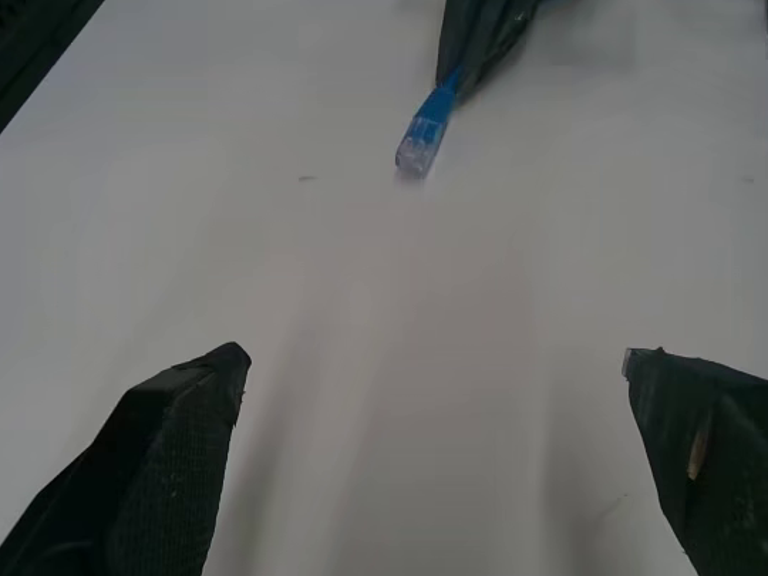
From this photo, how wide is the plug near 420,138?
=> 13 millimetres.
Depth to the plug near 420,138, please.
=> 202 millimetres.
